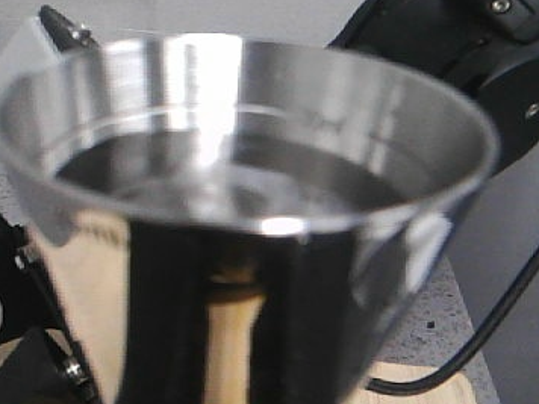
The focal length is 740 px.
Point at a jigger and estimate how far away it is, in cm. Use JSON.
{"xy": [241, 203], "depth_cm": 10.2}
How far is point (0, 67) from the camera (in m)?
0.206
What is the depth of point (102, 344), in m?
0.068
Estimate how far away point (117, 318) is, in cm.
6.4
